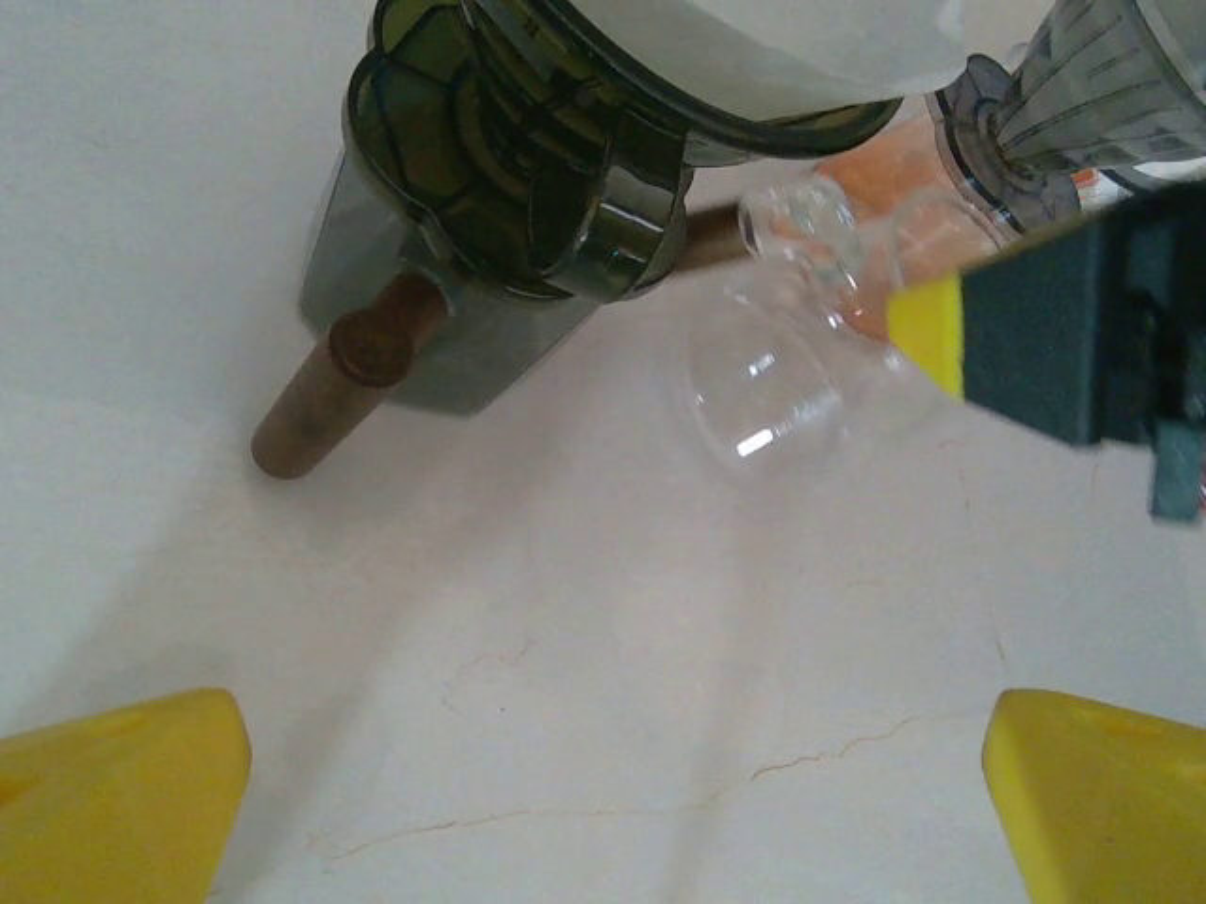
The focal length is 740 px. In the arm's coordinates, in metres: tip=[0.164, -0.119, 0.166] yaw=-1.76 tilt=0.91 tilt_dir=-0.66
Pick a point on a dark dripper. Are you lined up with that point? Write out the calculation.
Dark dripper: at (509, 170)
Where the gripper would land if lowered vertically: (357, 713)
Error right in the picture: about 0.001 m
Error up in the picture: about 0.122 m
Picture right, in the arm's axes = (cos(yaw), sin(yaw)) = (cos(-1.76), sin(-1.76)) = (-0.188, -0.982)
Picture up, in the arm's axes = (-sin(yaw), cos(yaw)) = (0.982, -0.188)
Move = error right * picture right + error up * picture up = 0.001 * (-0.188, -0.982) + 0.122 * (0.982, -0.188) = (0.120, -0.024) m
Goal = tip + move = (0.164, -0.119) + (0.120, -0.024) = (0.284, -0.143) m
Distance to move = sqrt(0.120^2 + (-0.024)^2) = 0.122 m
Lined up (within 0.02 m)? 0.122 >= 0.02, so no
